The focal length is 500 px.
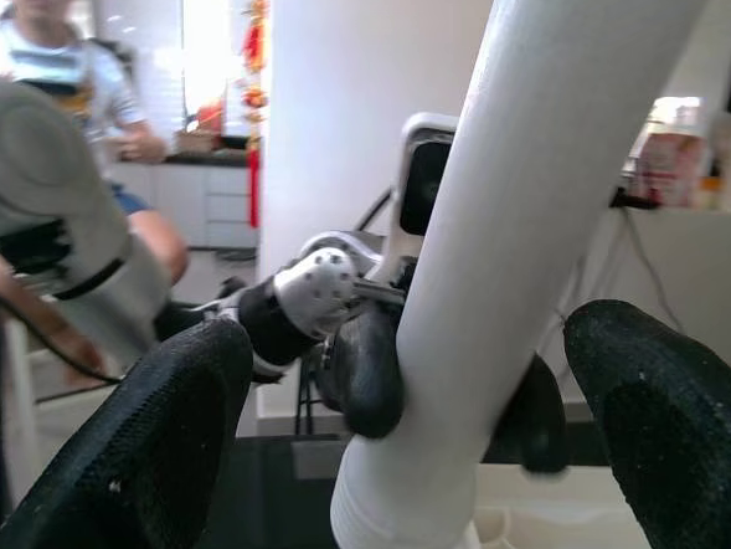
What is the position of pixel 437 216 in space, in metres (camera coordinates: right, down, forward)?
(0.017, -0.014, 0.119)

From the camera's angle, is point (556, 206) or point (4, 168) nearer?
point (556, 206)

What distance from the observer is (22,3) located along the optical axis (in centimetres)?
103.4

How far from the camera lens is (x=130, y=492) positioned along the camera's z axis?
6.2 centimetres

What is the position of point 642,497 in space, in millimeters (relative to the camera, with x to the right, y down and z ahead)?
(42, 34, 75)

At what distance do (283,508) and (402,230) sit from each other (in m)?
0.341

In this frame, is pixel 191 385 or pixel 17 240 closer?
pixel 191 385

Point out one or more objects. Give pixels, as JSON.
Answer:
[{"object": "person", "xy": [72, 65]}]

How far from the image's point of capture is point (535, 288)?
0.112 meters

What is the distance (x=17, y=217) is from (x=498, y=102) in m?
0.260

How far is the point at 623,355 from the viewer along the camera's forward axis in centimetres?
8.0

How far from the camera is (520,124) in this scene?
97 mm

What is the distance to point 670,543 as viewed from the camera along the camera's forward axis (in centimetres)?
6.9

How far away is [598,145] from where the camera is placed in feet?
0.317

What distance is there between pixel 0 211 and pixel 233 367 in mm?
231

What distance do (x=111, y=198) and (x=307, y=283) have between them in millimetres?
130

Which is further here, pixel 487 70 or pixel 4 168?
pixel 4 168

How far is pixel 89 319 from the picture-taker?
0.316 metres
